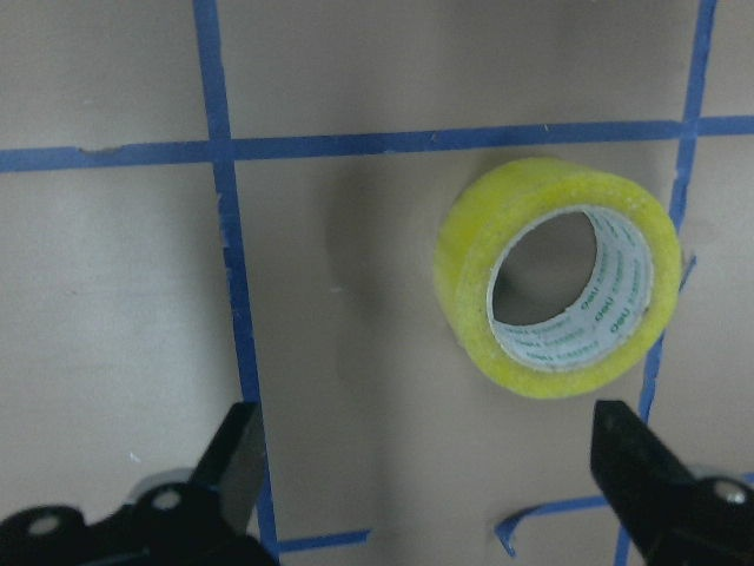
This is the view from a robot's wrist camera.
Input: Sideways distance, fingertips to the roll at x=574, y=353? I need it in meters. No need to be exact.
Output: Right by 0.08 metres.
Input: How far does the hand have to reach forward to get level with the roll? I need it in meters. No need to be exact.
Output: 0.13 metres.
